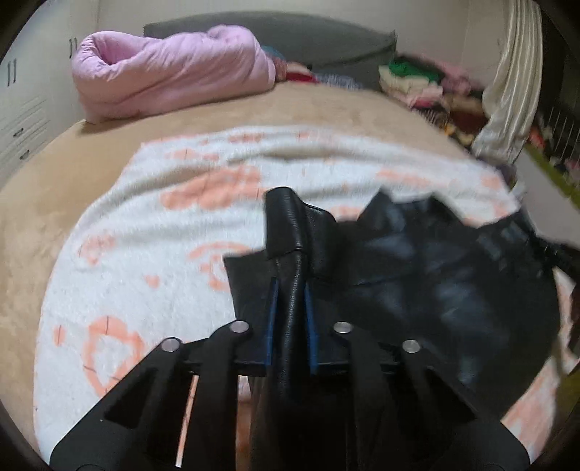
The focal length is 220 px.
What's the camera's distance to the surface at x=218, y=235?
The camera is 9.0in from the surface at x=218, y=235.

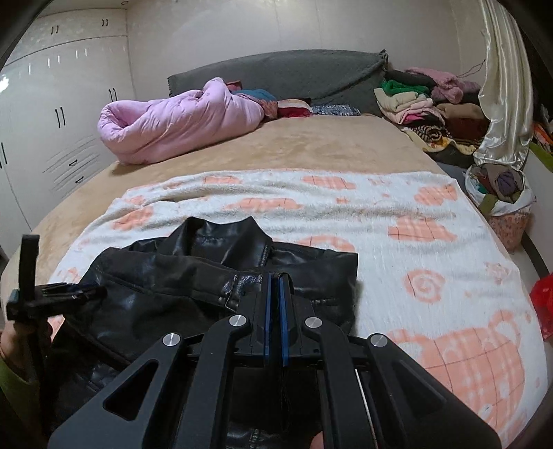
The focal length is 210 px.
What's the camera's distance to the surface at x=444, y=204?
The camera is 14.6in from the surface at x=444, y=204.

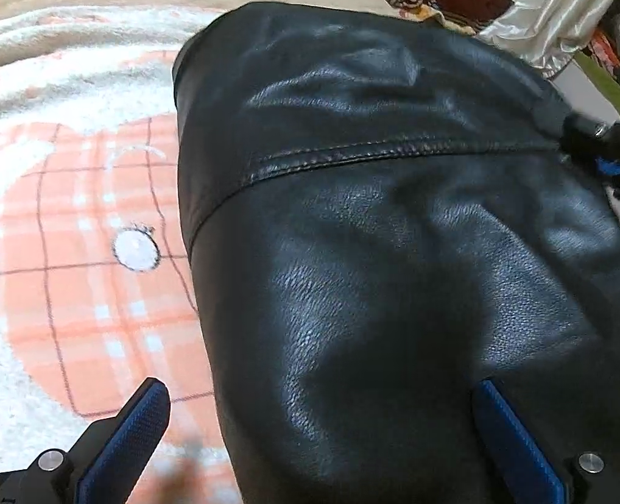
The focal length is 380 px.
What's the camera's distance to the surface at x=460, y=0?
The camera is 51.1in from the surface at x=460, y=0.

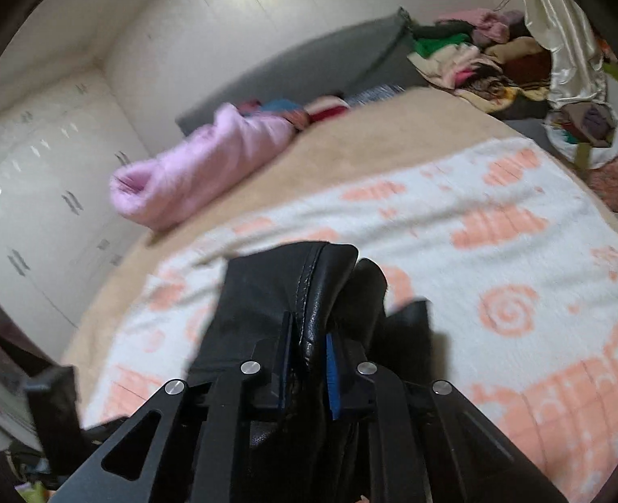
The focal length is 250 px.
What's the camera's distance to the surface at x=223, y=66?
The camera is 64.2in from the surface at x=223, y=66.

